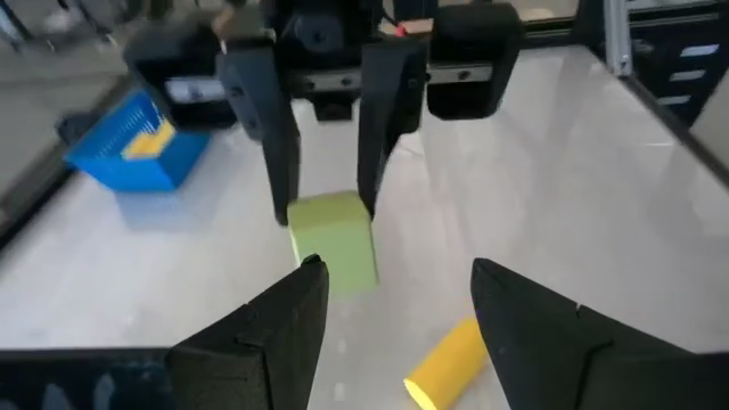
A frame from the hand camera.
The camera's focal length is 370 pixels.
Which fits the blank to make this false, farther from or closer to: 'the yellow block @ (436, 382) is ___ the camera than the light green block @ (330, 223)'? Closer to.
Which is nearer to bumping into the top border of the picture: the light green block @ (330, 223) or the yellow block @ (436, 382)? The light green block.
